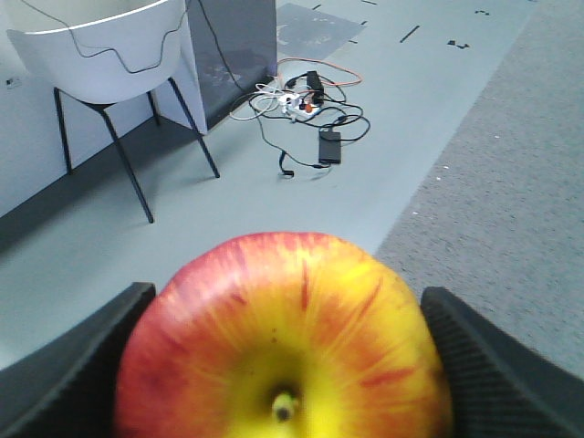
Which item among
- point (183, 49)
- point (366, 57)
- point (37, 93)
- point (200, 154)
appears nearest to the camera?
point (37, 93)

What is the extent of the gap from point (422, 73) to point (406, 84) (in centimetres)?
15.4

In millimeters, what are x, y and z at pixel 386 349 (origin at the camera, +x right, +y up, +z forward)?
(19, -28, 89)

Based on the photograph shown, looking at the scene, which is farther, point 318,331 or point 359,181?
point 359,181

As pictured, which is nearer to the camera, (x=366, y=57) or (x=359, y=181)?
(x=359, y=181)

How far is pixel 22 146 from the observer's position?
1.72m

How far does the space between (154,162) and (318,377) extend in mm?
2028

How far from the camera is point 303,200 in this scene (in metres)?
1.84

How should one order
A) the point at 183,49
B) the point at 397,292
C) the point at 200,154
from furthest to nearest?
the point at 200,154
the point at 183,49
the point at 397,292

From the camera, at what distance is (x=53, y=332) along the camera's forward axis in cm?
142.5

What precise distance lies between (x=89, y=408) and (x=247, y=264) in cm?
3.9

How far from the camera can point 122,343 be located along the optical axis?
0.307 ft

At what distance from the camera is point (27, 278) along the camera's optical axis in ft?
5.17

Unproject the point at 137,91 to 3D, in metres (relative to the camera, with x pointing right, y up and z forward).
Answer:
(-0.510, 0.377, 1.508)

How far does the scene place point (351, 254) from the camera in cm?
10.0

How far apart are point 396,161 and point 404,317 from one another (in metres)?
1.99

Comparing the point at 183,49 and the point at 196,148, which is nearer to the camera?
the point at 183,49

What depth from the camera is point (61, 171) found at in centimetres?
191.9

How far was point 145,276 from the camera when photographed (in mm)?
1575

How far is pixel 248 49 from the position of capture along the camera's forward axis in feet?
7.24

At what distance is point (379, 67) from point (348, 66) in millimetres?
178

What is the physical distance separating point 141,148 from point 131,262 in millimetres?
662

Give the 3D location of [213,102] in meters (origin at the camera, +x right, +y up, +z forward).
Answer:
(-0.369, 0.492, 2.174)
